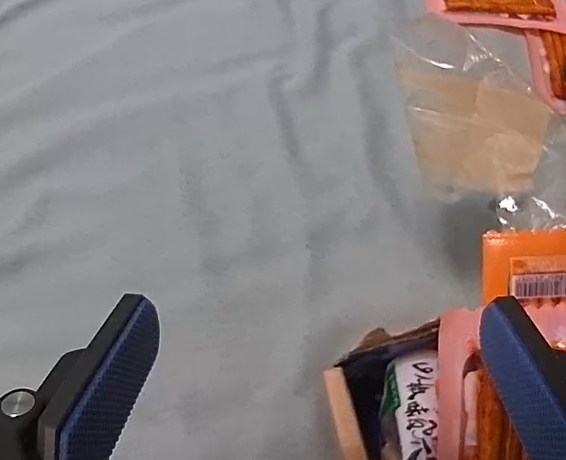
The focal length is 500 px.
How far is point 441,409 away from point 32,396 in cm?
11.6

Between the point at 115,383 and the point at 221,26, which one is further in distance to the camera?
the point at 221,26

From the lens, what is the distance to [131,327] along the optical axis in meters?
0.101

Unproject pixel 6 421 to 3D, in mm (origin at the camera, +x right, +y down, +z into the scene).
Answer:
(-49, 35, 73)

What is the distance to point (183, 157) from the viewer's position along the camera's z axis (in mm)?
268

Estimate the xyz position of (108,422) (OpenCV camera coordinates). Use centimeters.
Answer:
(-3.4, 3.8, 8.7)

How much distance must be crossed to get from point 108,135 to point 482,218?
0.216 m

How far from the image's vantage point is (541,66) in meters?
0.271

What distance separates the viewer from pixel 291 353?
0.744 ft

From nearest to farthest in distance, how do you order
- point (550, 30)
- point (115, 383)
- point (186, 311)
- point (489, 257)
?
1. point (115, 383)
2. point (489, 257)
3. point (186, 311)
4. point (550, 30)

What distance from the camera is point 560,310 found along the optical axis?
0.136 metres

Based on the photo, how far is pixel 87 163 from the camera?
0.272 meters

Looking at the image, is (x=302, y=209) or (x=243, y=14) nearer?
(x=302, y=209)

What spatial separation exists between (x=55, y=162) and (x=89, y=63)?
7.5 cm

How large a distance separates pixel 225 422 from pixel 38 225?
0.149 metres

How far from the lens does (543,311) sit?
13.7 cm

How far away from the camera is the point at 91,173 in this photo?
269 mm
